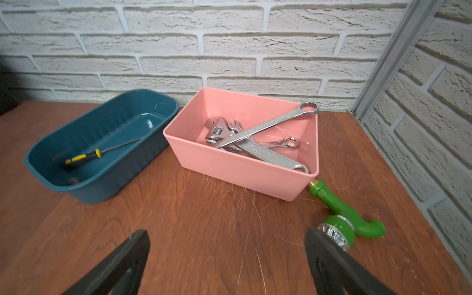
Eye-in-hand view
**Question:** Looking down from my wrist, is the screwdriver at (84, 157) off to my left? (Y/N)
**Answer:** Y

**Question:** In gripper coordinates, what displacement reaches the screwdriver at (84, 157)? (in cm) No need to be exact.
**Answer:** left: 29, down: 8, forward: 22

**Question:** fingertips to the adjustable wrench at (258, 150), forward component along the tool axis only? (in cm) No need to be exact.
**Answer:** 22

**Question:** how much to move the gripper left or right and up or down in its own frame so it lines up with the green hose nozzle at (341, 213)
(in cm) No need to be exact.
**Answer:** right: 16, down: 10

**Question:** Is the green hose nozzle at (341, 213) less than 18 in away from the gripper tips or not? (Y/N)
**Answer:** Y

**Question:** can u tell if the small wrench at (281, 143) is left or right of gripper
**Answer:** right

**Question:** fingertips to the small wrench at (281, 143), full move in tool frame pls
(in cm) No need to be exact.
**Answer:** right: 10, down: 6, forward: 26

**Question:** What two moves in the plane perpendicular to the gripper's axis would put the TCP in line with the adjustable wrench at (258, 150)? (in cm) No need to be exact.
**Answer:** right: 5, down: 6

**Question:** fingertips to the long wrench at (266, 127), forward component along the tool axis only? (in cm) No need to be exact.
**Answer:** 25

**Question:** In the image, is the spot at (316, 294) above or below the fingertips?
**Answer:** below

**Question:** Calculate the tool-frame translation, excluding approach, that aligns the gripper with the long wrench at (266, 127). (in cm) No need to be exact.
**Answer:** right: 7, down: 3

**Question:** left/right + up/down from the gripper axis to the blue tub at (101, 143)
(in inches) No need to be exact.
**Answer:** left: 11, down: 3

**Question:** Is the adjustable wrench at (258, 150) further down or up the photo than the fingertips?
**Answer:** up

